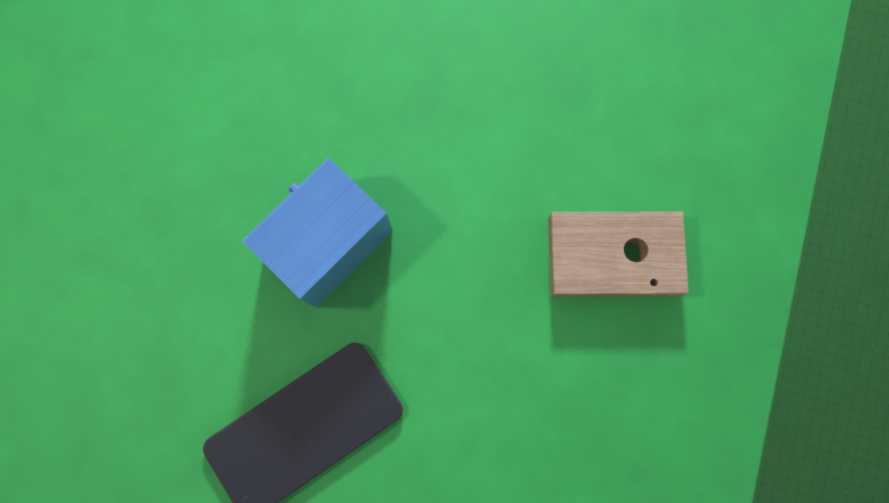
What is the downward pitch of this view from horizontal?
80 deg

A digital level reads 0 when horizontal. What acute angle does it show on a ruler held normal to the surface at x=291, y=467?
90 deg

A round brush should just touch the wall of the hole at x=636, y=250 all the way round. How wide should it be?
0.8 inches

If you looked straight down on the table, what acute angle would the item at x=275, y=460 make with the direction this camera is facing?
57 deg

